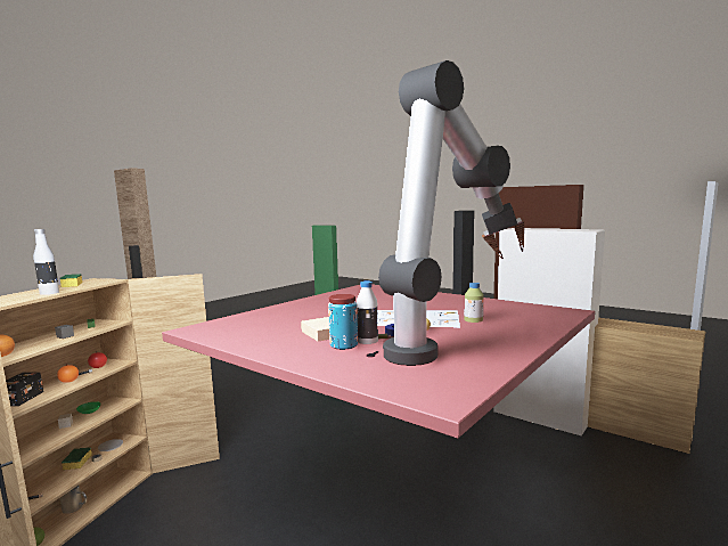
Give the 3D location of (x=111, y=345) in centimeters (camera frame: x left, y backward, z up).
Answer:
(111.4, -203.9, -32.5)

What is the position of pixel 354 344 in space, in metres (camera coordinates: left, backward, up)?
(0.022, -1.177, -0.187)

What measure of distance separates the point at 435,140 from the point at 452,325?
57.8cm

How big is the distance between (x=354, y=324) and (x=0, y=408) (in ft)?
3.295

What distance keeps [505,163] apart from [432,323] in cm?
51.5

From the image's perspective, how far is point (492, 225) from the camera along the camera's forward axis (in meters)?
1.274

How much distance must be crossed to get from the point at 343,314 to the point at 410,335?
0.627ft

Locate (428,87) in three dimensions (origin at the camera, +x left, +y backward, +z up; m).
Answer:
(-0.142, -0.997, 0.398)

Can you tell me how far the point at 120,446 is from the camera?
78.24 inches

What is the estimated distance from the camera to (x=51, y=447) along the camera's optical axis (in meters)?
1.649

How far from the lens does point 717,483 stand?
1.877 m

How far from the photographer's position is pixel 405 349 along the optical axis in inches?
41.36

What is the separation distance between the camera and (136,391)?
6.696 ft

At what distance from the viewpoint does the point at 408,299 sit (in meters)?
1.043

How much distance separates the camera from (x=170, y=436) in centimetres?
210.7

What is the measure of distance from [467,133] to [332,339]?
1.980 ft

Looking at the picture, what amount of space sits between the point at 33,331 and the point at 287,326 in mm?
1085

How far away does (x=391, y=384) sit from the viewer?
3.070ft
